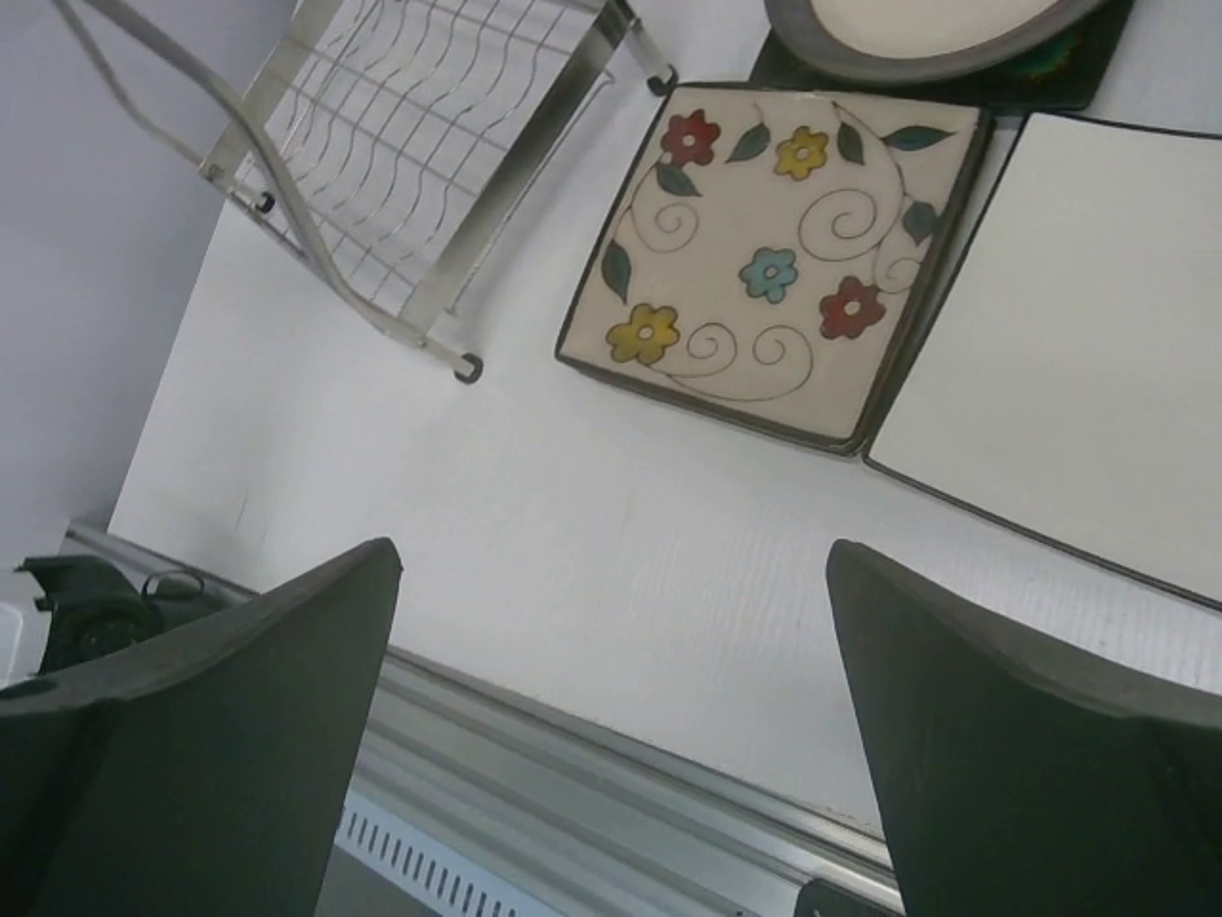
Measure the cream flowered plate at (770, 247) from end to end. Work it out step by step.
Actual span ≈ 20.8 cm
Edge pixels: (703, 409), (831, 96)
Span in pixels = √((831 - 703)² + (409 - 96)²) = 338 px
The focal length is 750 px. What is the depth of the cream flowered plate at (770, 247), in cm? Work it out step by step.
Depth = focal length · actual span / span in pixels = 750 · 20.8 / 338 = 46.2 cm
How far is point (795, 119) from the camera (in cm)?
46.1
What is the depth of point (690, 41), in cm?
55.0
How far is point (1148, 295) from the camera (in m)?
0.35
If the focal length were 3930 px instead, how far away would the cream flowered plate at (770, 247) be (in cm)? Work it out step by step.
Depth = focal length · actual span / span in pixels = 3930 · 20.8 / 338 = 241.8 cm
